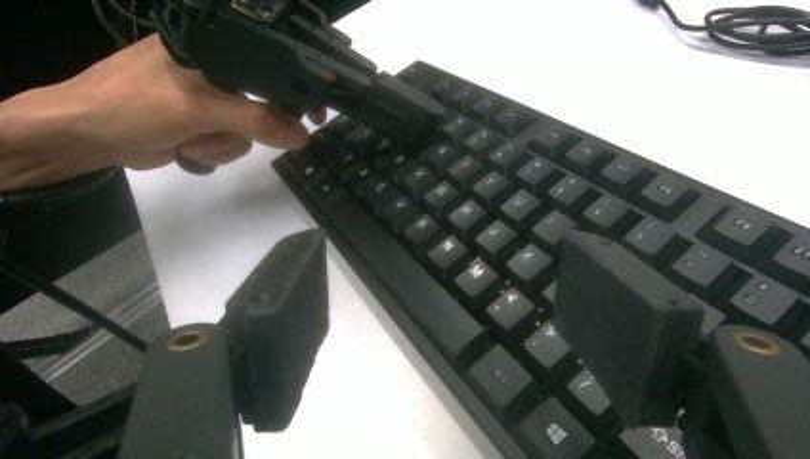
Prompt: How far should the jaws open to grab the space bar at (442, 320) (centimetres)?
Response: 1.8cm

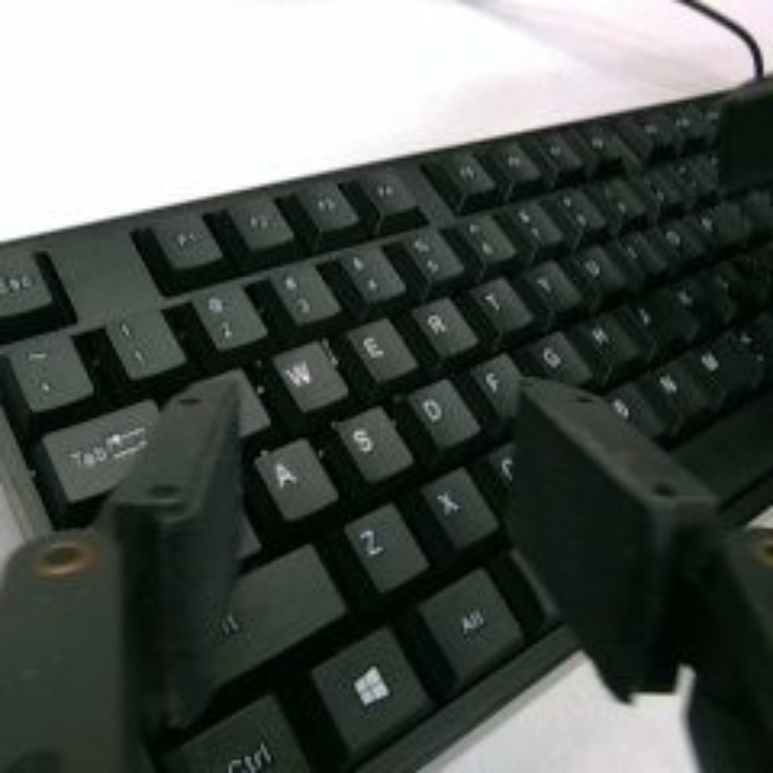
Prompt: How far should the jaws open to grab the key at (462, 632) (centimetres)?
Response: 2.0cm

